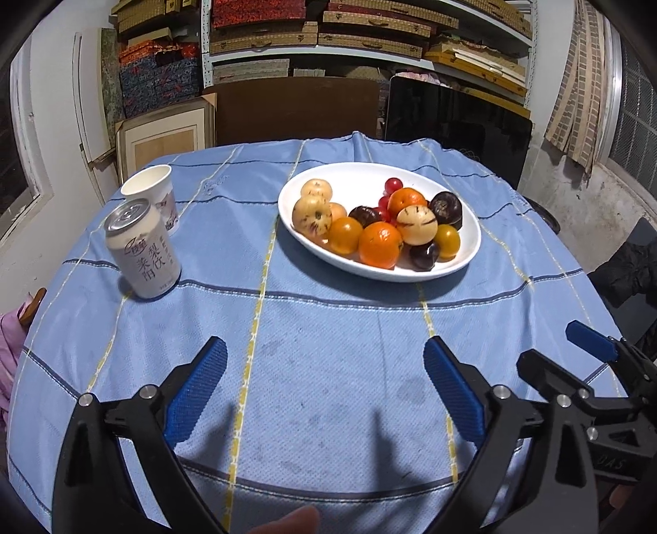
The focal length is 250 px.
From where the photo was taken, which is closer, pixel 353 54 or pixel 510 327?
pixel 510 327

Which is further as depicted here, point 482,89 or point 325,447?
point 482,89

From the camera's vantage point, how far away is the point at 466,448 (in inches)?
5.31

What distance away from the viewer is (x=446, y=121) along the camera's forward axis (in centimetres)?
102.9

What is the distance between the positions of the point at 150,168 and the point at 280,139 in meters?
1.040

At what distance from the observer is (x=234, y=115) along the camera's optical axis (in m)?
1.042

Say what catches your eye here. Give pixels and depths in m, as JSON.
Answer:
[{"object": "blue tablecloth", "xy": [328, 329], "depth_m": 0.210}, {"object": "fruits", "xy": [379, 224], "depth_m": 0.230}, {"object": "white oval dish", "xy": [357, 174], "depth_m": 0.383}, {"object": "can", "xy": [142, 248], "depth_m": 0.182}]

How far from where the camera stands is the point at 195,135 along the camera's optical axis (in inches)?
40.36

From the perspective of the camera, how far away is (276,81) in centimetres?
96.6

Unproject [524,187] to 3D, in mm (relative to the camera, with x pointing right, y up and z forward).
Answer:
(1374, 577, 1265)

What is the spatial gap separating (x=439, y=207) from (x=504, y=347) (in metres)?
0.172

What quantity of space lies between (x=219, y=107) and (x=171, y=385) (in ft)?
4.454

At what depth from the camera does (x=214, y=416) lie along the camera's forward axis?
0.152m

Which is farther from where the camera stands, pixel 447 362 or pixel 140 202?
pixel 140 202

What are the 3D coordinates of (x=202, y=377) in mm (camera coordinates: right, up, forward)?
(-48, -42, 84)

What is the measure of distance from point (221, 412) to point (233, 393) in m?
0.018

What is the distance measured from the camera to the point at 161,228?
199mm

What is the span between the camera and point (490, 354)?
0.192 metres
